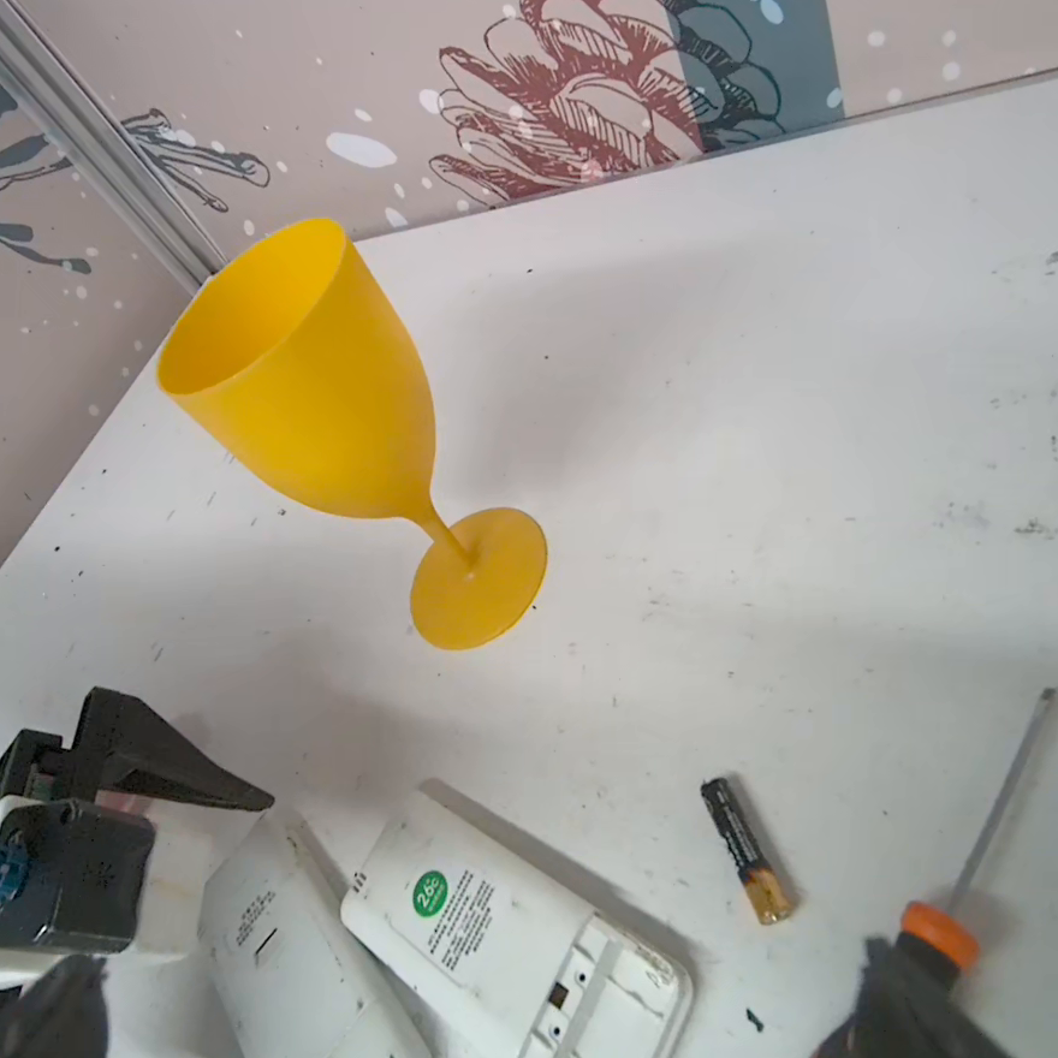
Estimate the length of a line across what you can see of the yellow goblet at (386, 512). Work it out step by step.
True size ≈ 18.4 cm
Edge pixels: (225, 267), (476, 648)
Size in pixels = √((476 - 225)² + (648 - 267)²) = 456 px
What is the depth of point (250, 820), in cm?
38.1
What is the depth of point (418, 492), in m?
0.330
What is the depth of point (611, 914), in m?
0.272
